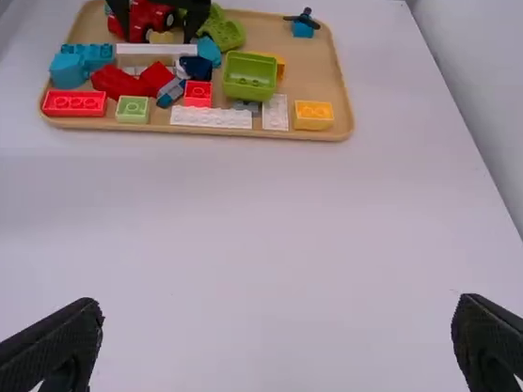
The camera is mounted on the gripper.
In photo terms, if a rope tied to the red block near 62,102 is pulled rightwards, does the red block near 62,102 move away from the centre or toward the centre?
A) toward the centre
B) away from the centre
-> A
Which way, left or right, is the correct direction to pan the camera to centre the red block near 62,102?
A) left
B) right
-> A
